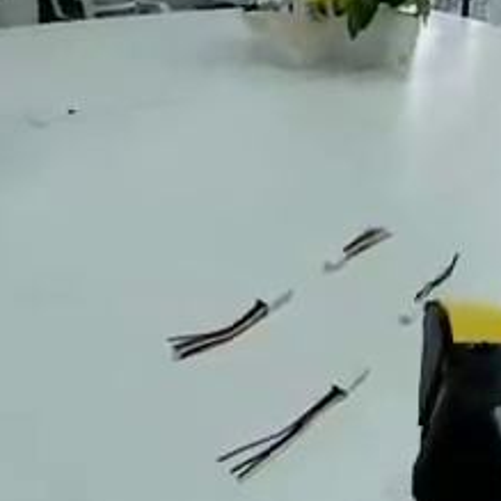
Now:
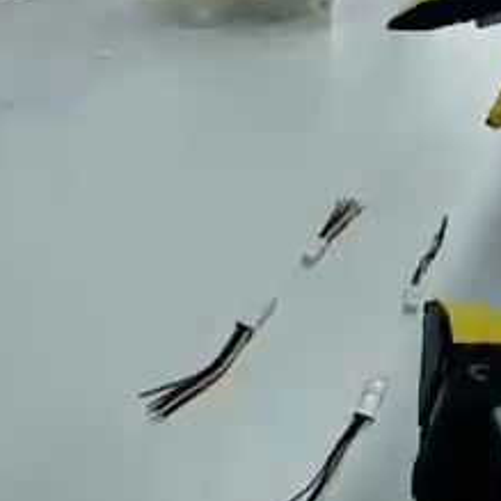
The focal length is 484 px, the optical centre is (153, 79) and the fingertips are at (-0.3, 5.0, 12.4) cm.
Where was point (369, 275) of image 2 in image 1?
[378, 290]
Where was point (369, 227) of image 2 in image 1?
[388, 251]
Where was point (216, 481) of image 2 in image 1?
[208, 414]
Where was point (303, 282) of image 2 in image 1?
[321, 283]
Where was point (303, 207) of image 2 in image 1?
[334, 227]
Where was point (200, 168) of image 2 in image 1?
[258, 183]
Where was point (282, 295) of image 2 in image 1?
[299, 288]
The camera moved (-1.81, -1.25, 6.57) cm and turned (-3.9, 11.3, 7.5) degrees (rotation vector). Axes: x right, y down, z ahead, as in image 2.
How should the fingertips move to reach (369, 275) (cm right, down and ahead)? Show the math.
Match in image 1: (378, 290)
Lens distortion: too large to triangulate
Depth by eye ≈ 25.1 cm
Right of the camera ≈ 12.9 cm
Down from the camera ≈ 11.7 cm
Offset = (right, down, depth) − fingertips = (12.9, 11.7, 25.1) − (-0.3, 5.0, 12.4) = (13.2, 6.7, 12.7) cm
Between the fingers? no
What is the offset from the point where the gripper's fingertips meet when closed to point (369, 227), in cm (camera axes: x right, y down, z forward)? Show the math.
Match in image 1: (388, 251)
Lens distortion: too large to triangulate
Depth by eye ≈ 29.3 cm
Right of the camera ≈ 14.6 cm
Down from the camera ≈ 10.0 cm
Offset = (right, down, depth) − fingertips = (14.6, 10.0, 29.3) − (-0.3, 5.0, 12.4) = (14.9, 5.0, 16.9) cm
Between the fingers? no
